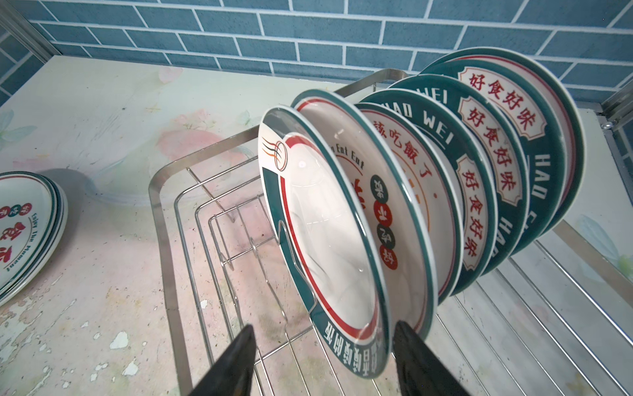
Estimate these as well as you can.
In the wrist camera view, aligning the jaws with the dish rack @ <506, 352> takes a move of 205 millimeters to the right and 155 millimeters down.
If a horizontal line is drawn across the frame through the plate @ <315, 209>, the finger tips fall below it.
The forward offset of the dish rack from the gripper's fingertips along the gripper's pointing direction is 87 millimeters.
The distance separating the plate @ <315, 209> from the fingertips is 99 millimeters.
